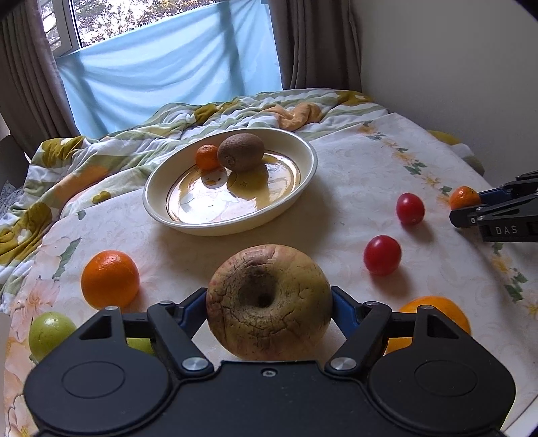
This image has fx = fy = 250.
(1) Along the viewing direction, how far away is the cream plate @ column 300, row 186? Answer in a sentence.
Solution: The z-distance from the camera to the cream plate @ column 300, row 186 is 21.7 centimeters.
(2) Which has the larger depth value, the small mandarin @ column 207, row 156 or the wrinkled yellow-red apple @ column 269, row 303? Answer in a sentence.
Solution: Ranking the small mandarin @ column 207, row 156 and the wrinkled yellow-red apple @ column 269, row 303 by depth, the farther comes out as the small mandarin.
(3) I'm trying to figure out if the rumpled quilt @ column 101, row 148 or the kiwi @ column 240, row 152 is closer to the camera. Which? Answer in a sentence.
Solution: For the rumpled quilt @ column 101, row 148 versus the kiwi @ column 240, row 152, closer to the camera is the kiwi.
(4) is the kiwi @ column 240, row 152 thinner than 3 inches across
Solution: yes
